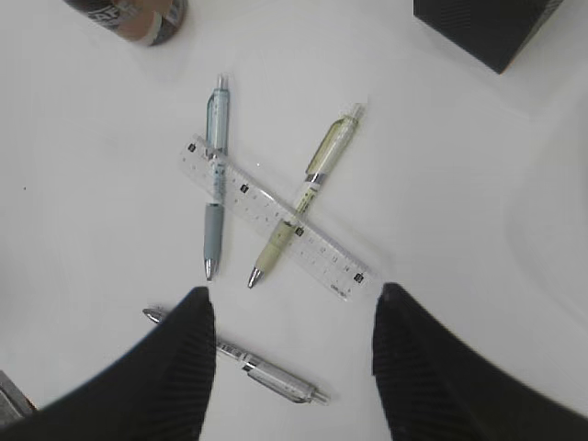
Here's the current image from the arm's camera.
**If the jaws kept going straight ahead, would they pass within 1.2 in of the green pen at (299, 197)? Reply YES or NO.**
NO

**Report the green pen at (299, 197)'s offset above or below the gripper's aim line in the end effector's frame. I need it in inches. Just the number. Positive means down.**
2.2

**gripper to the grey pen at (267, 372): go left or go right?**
left

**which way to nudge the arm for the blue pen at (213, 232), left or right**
left

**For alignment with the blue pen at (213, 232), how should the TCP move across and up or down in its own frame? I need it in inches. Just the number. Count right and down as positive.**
-2.1, 3.3

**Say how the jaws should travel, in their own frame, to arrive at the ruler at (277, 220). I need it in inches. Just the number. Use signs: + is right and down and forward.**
-0.3, 2.8, 7.4

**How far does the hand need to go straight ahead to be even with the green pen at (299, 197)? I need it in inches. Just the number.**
7.6

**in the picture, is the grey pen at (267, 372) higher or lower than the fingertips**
lower

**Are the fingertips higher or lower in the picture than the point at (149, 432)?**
higher

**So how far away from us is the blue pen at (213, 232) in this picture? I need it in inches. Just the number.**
13.0

